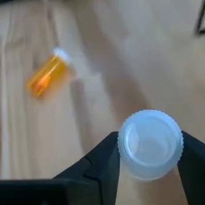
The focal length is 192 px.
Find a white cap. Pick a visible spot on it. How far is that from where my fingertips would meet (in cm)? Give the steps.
Where the fingertips would meet: at (149, 139), depth ≈ 10.9 cm
White cap: at (150, 143), depth ≈ 9.1 cm
Forward = object depth - fingertip depth = 9.1 - 10.9 = -1.8 cm
Right of the fingertips ≈ -0.1 cm
Down from the fingertips ≈ -0.1 cm
Straight-line distance = sqrt(forward^2 + right^2 + down^2) = sqrt((-1.8)^2 + (-0.1)^2 + (-0.1)^2) = 1.8 cm
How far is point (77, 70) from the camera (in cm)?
25.8
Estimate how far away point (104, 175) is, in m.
0.065
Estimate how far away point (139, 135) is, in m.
0.091
